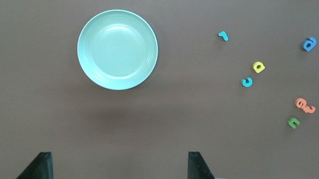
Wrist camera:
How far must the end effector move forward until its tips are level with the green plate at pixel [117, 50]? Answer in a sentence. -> The forward offset of the green plate at pixel [117, 50] from the gripper's fingertips along the tool axis is 428 millimetres.
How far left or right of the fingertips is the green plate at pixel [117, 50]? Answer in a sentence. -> With respect to the gripper tips, the lateral displacement of the green plate at pixel [117, 50] is 35 millimetres left.
